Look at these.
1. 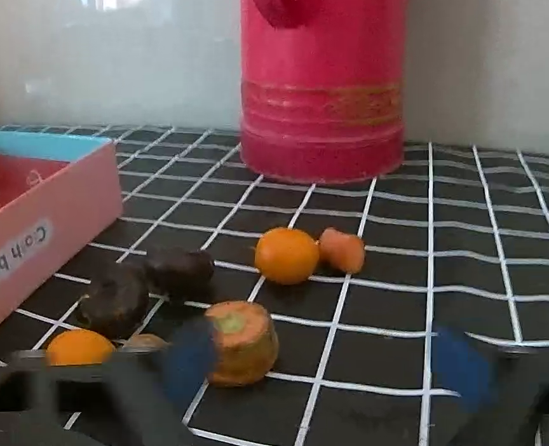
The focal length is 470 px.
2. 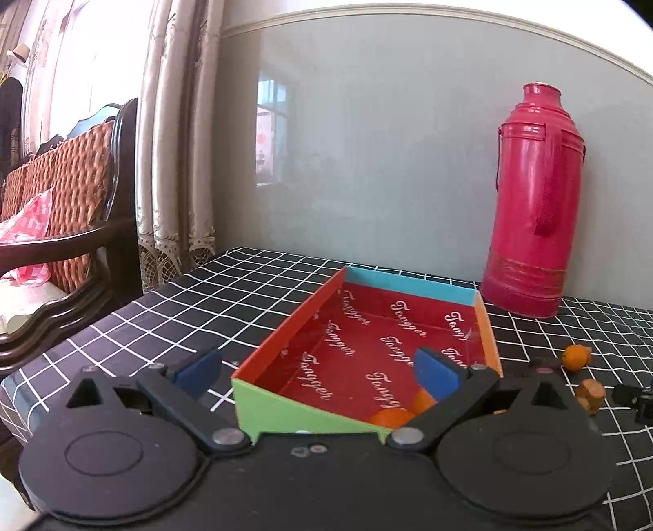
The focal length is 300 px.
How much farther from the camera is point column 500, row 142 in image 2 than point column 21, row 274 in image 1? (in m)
0.148
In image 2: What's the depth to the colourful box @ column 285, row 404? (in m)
0.153
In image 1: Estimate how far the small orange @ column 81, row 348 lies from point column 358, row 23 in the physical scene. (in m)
0.285
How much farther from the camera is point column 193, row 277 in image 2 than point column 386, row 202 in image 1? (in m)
0.122
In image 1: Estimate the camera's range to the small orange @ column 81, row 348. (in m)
0.174
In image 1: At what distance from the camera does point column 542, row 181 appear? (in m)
0.367
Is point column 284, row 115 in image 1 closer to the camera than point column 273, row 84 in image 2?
yep
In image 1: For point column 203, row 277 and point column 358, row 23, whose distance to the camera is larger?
point column 358, row 23
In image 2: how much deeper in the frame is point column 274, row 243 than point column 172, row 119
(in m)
0.158
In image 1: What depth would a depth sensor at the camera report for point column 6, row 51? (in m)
0.588
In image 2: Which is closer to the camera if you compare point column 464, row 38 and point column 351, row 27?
point column 464, row 38
